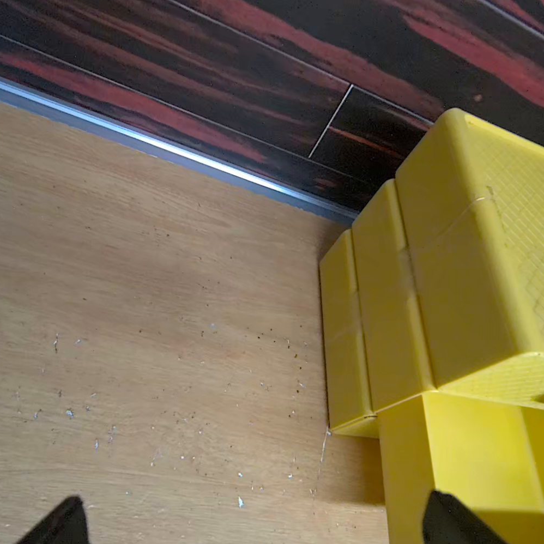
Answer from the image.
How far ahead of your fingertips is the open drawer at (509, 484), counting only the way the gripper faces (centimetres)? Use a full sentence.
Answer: Along where the gripper points, the separation between its tips and the open drawer at (509, 484) is 17.1 centimetres.
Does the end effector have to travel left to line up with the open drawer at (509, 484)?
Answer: nope
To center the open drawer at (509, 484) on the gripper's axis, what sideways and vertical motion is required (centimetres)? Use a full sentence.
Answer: To center the open drawer at (509, 484) on the tool axis, the gripper moves 23.8 centimetres right and 20.4 centimetres down.
